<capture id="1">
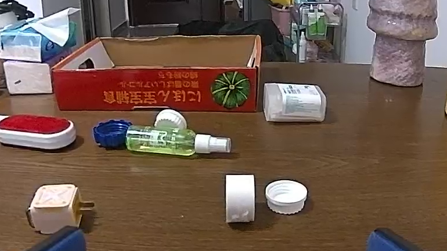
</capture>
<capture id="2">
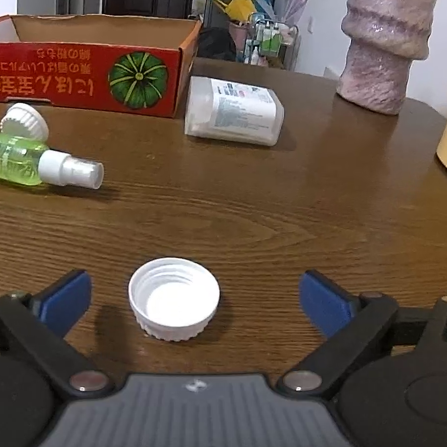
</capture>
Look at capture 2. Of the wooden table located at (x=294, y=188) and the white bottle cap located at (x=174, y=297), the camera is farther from the wooden table.
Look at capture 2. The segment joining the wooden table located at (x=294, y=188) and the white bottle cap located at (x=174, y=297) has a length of 15.2 cm.
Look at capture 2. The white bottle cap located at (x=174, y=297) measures 4.0 cm across.
